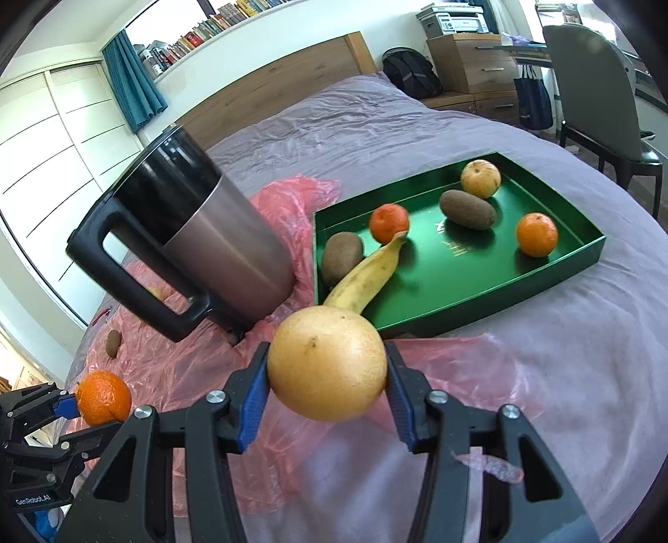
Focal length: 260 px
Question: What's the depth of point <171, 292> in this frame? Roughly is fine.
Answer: 17 inches.

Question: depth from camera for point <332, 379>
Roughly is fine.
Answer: Around 3 inches.

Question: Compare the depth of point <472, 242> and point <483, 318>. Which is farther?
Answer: Point <472, 242> is the farther one.

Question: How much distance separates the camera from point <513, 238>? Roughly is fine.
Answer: It's 8 inches away.

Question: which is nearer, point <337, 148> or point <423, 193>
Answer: Should be point <423, 193>.

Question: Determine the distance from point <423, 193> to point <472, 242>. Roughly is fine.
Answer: Around 5 inches, point to point.

